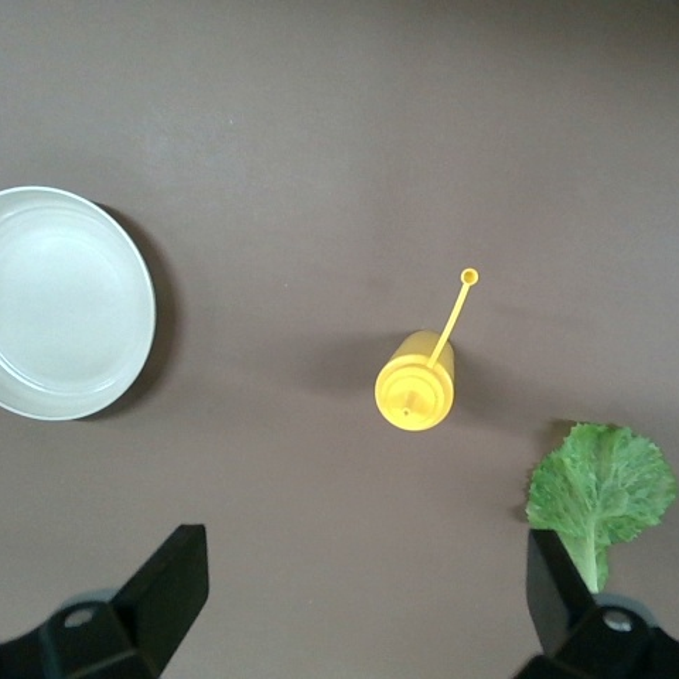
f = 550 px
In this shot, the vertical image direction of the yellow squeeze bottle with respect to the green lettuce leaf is up.
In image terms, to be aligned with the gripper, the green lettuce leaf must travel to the left.
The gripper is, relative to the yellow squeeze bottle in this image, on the left.
